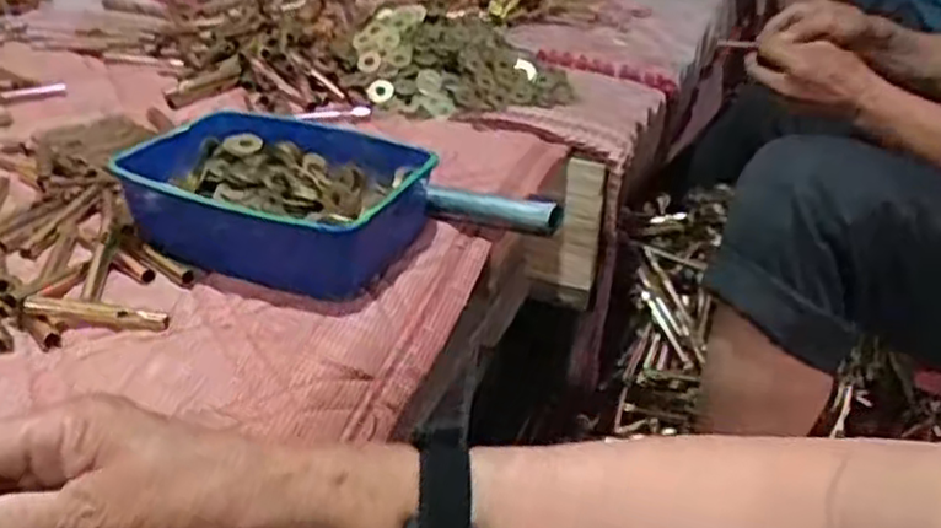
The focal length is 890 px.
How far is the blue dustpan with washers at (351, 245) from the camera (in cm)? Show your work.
Opposite edges: (138, 145), (552, 234)
Actual span ≈ 30.2 cm
Span in the image = √((552 − 138)² + (234 − 145)²) = 423 px
Distance from the camera = focal length × actual span ÷ span in the image = 890 × 30.2 ÷ 423 = 63.5 cm
